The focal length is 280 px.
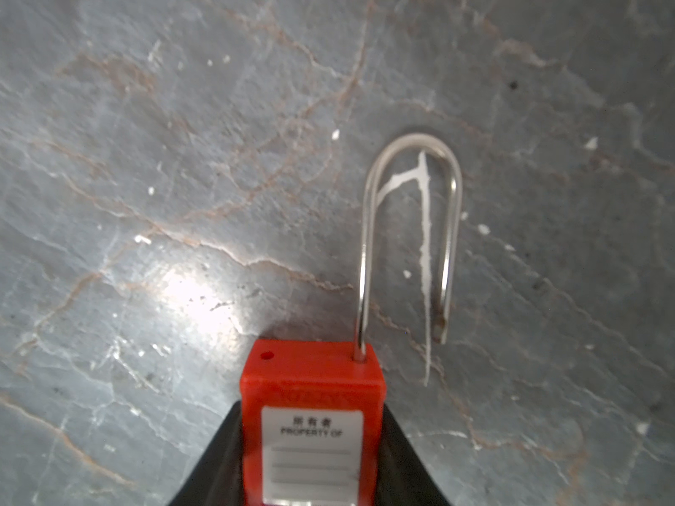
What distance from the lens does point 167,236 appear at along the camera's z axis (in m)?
0.082

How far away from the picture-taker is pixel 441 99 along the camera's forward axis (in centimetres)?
8.1

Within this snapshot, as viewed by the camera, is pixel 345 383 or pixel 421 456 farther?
pixel 421 456

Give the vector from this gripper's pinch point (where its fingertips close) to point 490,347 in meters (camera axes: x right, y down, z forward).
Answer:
(0.060, -0.022, 0.004)

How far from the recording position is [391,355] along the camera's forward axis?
3.78 inches

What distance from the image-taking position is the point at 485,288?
93 millimetres

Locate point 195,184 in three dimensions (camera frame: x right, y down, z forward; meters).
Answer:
(-0.042, -0.019, 0.080)

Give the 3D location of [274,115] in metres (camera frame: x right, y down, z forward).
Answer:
(-0.018, -0.036, 0.078)

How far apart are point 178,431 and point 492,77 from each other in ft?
0.472

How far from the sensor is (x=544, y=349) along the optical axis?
10.0 centimetres

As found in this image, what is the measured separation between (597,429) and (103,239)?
174 millimetres

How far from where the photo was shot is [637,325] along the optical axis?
10.0 centimetres

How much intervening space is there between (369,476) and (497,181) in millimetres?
85

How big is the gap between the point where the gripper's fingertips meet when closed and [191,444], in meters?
0.045

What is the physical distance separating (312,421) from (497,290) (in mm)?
66

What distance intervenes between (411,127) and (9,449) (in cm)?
17.6

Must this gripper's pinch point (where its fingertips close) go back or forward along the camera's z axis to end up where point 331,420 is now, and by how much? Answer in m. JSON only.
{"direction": "back", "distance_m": 0.018}

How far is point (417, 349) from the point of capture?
0.096m

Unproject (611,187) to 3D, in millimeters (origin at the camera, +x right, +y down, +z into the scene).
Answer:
(77, -17, 90)

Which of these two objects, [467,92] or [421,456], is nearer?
[467,92]

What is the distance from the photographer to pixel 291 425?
7.5 cm

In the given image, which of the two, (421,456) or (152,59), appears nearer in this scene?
(152,59)

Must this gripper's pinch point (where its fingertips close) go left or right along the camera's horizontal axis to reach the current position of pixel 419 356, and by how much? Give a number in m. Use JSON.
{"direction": "right", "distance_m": 0.037}

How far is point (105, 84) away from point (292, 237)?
0.212ft

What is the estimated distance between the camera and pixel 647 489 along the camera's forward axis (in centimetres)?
11.5
